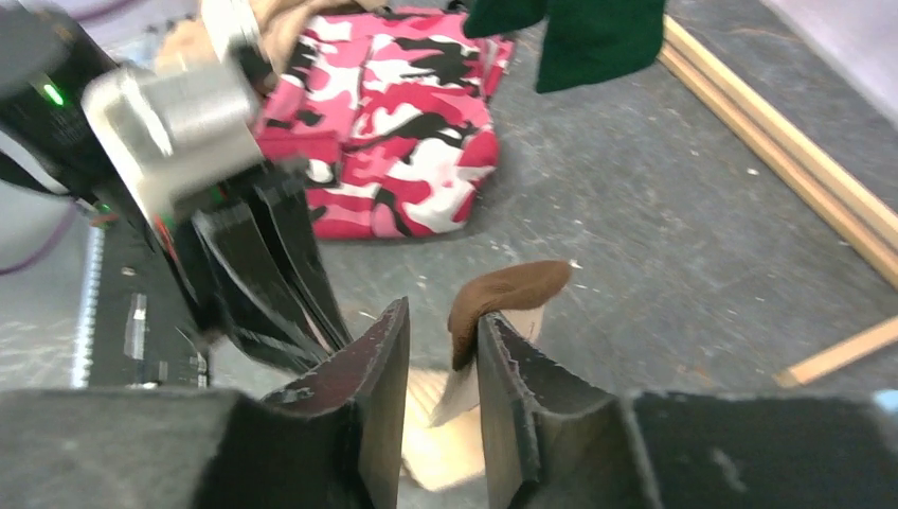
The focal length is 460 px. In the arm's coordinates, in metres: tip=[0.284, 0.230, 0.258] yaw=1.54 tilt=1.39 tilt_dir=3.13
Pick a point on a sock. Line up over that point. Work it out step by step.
Sock: at (603, 39)
Going straight down, the gripper lands at: (476, 424)
Error right in the image: about 0.092 m
Error up in the image: about 0.194 m
Image right, in the arm's axes = (cos(yaw), sin(yaw)) = (cos(1.54), sin(1.54)) = (0.031, 1.000)
Image up, in the arm's axes = (-sin(yaw), cos(yaw)) = (-1.000, 0.031)
Move = error right * image right + error up * image up = 0.092 * (0.031, 1.000) + 0.194 * (-1.000, 0.031) = (-0.191, 0.098) m
Goal = tip + move = (0.284, 0.230) + (-0.191, 0.098) = (0.093, 0.328) m
Length of the move = sqrt((-0.191)^2 + 0.098^2) = 0.215 m
Lined up before moving (within 0.02 m)? 0.215 >= 0.02, so no
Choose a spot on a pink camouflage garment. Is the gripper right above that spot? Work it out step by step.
Pink camouflage garment: at (375, 113)
Going straight down, the gripper lands at: (476, 424)
Error right in the image: about -0.099 m
Error up in the image: about 0.313 m
Image right, in the arm's axes = (cos(yaw), sin(yaw)) = (cos(1.54), sin(1.54)) = (0.031, 1.000)
Image up, in the arm's axes = (-sin(yaw), cos(yaw)) = (-1.000, 0.031)
Move = error right * image right + error up * image up = -0.099 * (0.031, 1.000) + 0.313 * (-1.000, 0.031) = (-0.316, -0.089) m
Goal = tip + move = (0.284, 0.230) + (-0.316, -0.089) = (-0.032, 0.141) m
Length of the move = sqrt((-0.316)^2 + (-0.089)^2) = 0.328 m
Lined up (within 0.02 m)? 0.328 >= 0.02, so no
